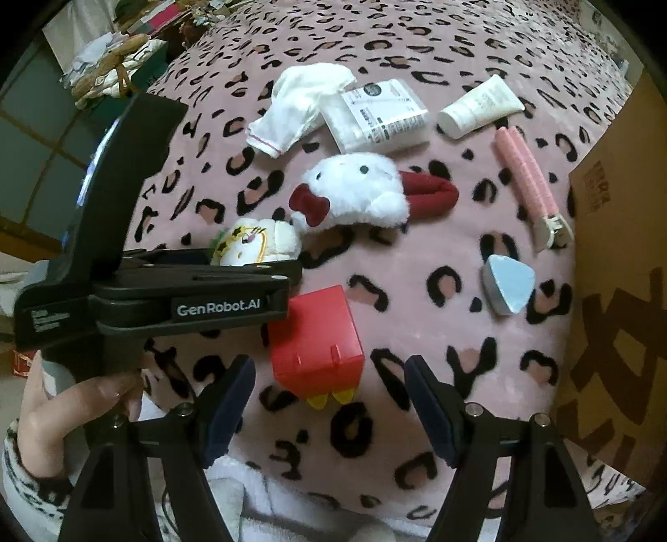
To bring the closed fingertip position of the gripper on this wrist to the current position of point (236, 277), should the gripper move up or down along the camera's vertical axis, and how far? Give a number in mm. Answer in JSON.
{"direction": "up", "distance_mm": 40}

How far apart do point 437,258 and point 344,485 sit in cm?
18.0

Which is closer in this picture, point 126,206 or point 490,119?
point 126,206

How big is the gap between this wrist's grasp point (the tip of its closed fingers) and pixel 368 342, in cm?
4.8

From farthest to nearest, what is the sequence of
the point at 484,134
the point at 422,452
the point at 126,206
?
the point at 484,134, the point at 422,452, the point at 126,206

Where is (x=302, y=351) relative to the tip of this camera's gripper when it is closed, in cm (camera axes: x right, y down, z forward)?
(-1.5, -0.1, 1.0)

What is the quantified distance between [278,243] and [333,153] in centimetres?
10.2

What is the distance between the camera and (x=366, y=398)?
0.156 meters

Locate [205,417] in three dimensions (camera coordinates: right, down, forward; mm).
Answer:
(-41, 43, 70)

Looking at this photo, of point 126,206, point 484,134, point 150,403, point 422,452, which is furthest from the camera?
point 150,403

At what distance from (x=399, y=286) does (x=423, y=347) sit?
0.045m

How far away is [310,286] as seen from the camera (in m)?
0.186

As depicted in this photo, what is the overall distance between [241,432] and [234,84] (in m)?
0.399

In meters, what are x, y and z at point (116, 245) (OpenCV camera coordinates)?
(-0.080, -0.016, 0.071)

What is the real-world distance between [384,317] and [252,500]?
24.9 centimetres

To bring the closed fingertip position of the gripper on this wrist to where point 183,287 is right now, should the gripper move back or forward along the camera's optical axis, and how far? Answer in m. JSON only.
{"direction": "back", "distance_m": 0.048}

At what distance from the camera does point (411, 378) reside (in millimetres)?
107

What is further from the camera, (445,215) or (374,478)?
(445,215)

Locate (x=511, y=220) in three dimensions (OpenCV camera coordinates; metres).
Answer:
(0.144, -0.052, 0.158)

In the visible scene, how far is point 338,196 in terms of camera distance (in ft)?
0.483

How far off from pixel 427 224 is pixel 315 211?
84mm

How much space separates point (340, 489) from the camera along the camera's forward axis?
14.9 centimetres

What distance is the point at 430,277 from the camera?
6.65 inches

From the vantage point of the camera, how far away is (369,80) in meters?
0.199

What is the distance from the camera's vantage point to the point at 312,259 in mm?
191

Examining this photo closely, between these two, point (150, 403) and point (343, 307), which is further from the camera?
point (150, 403)

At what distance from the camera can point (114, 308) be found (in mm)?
65
